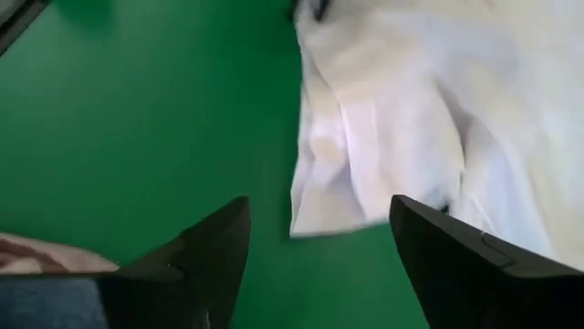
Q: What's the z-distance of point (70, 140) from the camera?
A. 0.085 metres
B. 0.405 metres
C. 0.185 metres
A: C. 0.185 metres
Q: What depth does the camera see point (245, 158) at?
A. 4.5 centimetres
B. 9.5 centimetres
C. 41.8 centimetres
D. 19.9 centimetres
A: D. 19.9 centimetres
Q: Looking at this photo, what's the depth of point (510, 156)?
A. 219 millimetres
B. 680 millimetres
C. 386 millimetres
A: A. 219 millimetres
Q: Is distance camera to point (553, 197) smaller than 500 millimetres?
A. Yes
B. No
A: A. Yes
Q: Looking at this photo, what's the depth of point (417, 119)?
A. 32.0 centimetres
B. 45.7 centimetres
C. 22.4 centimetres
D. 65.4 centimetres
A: C. 22.4 centimetres
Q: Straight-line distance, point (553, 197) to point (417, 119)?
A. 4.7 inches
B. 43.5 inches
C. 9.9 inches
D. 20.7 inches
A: A. 4.7 inches
